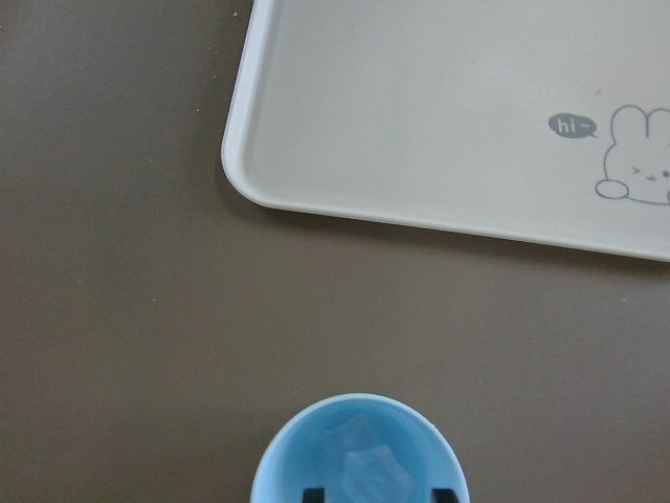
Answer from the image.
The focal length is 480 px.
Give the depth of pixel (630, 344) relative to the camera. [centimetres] about 26.1 cm
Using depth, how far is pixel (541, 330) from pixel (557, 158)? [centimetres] about 10.2 cm
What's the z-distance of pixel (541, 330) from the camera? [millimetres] about 264 mm
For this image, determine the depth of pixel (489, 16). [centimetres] about 31.1 cm
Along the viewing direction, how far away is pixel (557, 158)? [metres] about 0.286 m
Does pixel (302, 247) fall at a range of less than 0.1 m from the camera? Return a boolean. false
